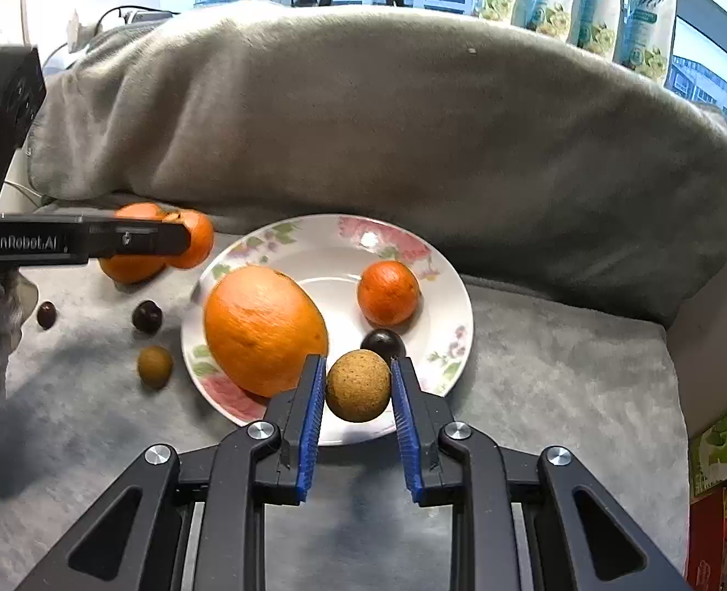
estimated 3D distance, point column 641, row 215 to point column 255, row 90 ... 29 cm
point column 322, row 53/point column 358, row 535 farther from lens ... point column 322, row 53
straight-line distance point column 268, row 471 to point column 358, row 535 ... 10 cm
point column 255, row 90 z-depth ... 19 cm
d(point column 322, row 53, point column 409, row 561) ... 29 cm
